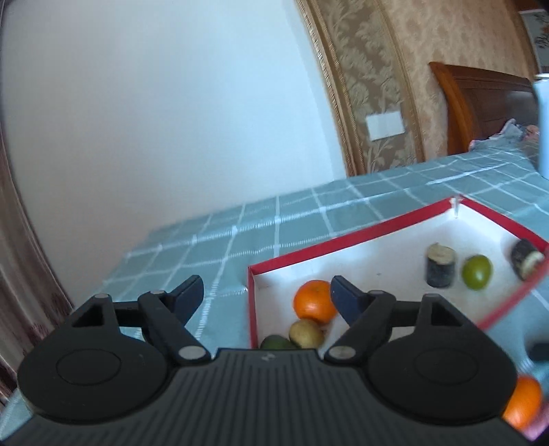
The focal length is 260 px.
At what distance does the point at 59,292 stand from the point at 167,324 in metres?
1.109

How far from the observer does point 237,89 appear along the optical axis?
77.7 cm

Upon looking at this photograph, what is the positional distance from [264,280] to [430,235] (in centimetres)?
23.0

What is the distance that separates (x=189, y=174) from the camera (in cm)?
82.3

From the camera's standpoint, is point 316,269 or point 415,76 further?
point 415,76

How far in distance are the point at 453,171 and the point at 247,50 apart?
0.737 m

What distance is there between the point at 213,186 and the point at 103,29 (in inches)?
30.01

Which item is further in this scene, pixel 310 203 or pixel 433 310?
pixel 310 203

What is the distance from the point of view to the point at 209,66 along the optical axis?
28.92 inches

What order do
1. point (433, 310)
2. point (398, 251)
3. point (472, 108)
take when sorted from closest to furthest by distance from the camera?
point (433, 310)
point (398, 251)
point (472, 108)

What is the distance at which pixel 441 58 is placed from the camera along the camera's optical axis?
876 millimetres

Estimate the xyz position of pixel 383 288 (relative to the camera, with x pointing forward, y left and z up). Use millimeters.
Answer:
(239, -121, -75)

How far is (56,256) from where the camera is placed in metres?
0.761

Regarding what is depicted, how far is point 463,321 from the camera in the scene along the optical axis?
0.067 metres

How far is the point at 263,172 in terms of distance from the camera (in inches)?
34.27

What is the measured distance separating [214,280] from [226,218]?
0.885 ft

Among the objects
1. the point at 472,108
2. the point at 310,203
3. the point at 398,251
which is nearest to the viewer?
the point at 398,251

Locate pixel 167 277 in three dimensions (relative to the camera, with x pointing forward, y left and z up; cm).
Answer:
(40.2, 16.8, -10.2)

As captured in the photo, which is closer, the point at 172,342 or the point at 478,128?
the point at 172,342

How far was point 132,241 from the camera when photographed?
0.839 meters

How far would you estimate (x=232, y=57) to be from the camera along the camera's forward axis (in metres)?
0.742

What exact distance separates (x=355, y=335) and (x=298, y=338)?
0.134m

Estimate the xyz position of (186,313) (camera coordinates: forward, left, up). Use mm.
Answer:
(118, 41, -49)
